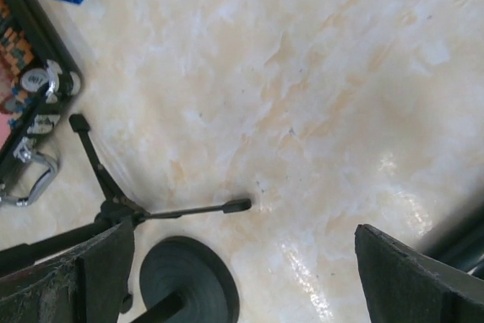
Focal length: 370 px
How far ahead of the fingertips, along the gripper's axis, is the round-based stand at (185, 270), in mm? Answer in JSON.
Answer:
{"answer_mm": 69}
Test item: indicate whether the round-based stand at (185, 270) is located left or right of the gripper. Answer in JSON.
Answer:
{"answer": "left"}
